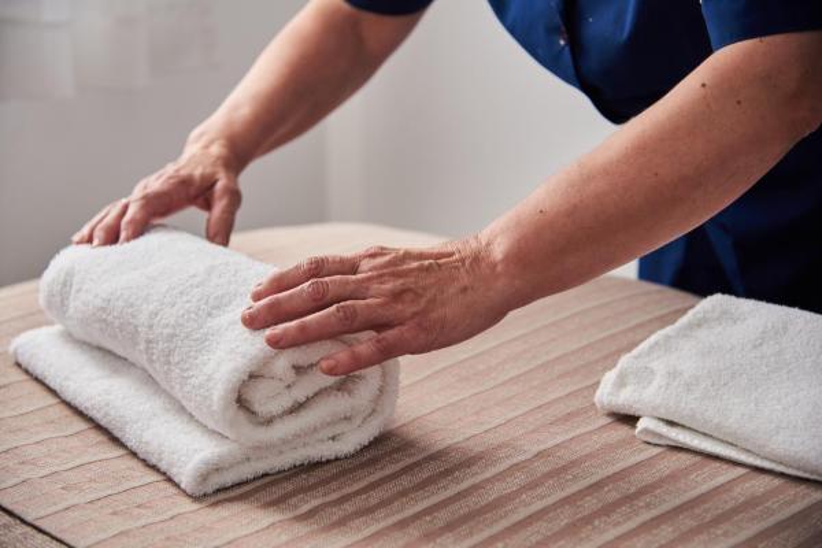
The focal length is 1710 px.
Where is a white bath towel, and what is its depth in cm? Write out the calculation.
Position in the image: (195, 365)
Endpoints: (41, 293), (367, 441)
Apparent size = sqrt((367 - 41)**2 + (441 - 293)**2) = 358 px
Physical size ~ 27.0 cm
Distance = focal length * physical size / apparent size = 1710 * 27.0 / 358 = 129.0 cm
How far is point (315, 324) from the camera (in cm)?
123.4
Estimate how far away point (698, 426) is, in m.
1.285
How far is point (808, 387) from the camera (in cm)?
127.8
